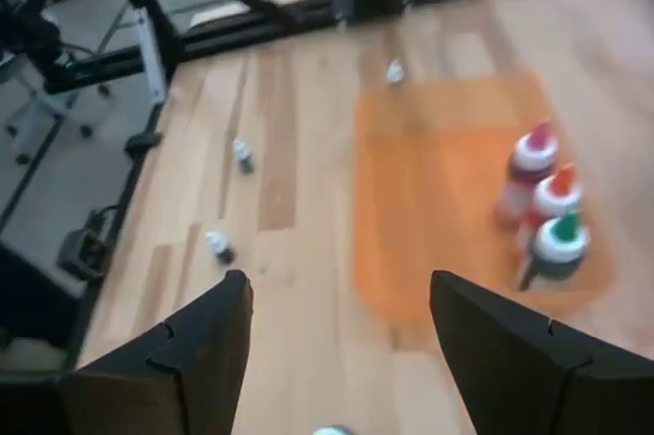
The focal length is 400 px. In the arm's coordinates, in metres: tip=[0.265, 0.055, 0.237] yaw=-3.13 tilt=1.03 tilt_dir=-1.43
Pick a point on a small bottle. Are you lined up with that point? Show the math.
Small bottle: pixel (557, 246)
Spot straight below the gripper: below the picture
Gap right in the picture ≈ 0.125 m
Gap up in the picture ≈ 0.091 m
Picture right, in the arm's axes = (cos(yaw), sin(yaw)) = (cos(-3.13), sin(-3.13)) = (-1.000, -0.012)
Picture up, in the arm's axes = (-sin(yaw), cos(yaw)) = (0.012, -1.000)
Move = gap right · picture right + gap up · picture up = 0.125 · (-1.000, -0.012) + 0.091 · (0.012, -1.000) = (-0.124, -0.092) m
Target = tip + move = (0.265, 0.055) + (-0.124, -0.092) = (0.141, -0.037) m
Length of the move = √((-0.124)² + (-0.092)²) = 0.154 m
Lined up (within 0.02 m)? 0.154 ≥ 0.02, so no
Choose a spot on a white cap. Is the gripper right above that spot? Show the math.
White cap: pixel (533, 159)
Spot straight below the gripper: below the picture
Gap right in the picture ≈ 0.136 m
Gap up in the picture ≈ 0.168 m
Picture right, in the arm's axes = (cos(yaw), sin(yaw)) = (cos(-3.13), sin(-3.13)) = (-1.000, -0.012)
Picture up, in the arm's axes = (-sin(yaw), cos(yaw)) = (0.012, -1.000)
Move = gap right · picture right + gap up · picture up = 0.136 · (-1.000, -0.012) + 0.168 · (0.012, -1.000) = (-0.134, -0.170) m
Target = tip + move = (0.265, 0.055) + (-0.134, -0.170) = (0.131, -0.115) m
Length of the move = √((-0.134)² + (-0.170)²) = 0.216 m
Lined up (within 0.02 m)? 0.216 ≥ 0.02, so no
